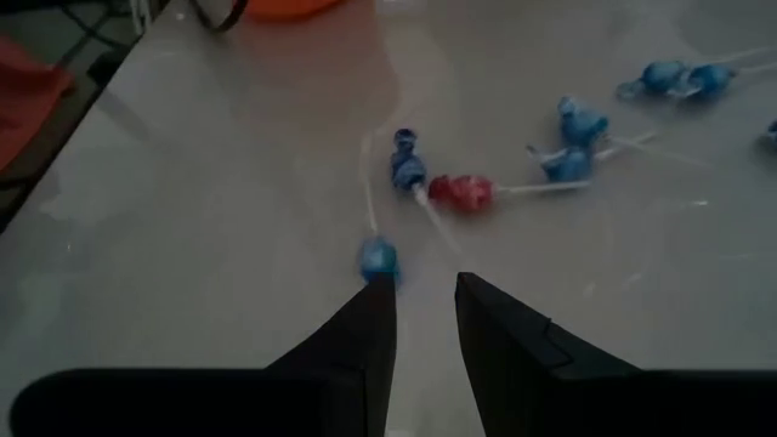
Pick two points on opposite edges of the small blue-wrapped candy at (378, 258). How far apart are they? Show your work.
Actual size ≈ 1.8 cm
Edges: (359, 259), (397, 258)
Size in the image = sqrt((397 - 359)^2 + (259 - 258)^2) = 38 px
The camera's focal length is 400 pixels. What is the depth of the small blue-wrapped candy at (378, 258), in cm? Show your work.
Depth = focal length * actual size / size in the image = 400 * 1.8 / 38 = 18.9 cm
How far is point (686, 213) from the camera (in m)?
0.196
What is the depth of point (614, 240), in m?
0.192
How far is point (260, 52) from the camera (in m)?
0.346
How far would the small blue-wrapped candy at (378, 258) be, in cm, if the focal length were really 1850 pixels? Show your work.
Depth = focal length * actual size / size in the image = 1850 * 1.8 / 38 = 87.6 cm
